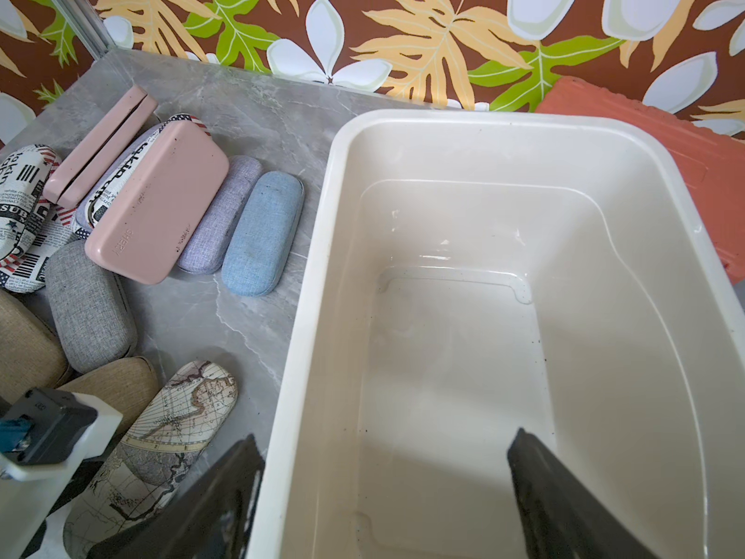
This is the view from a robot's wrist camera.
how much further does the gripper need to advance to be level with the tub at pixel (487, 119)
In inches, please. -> About 6.9 in.
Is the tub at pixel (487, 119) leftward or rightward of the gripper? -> Right.
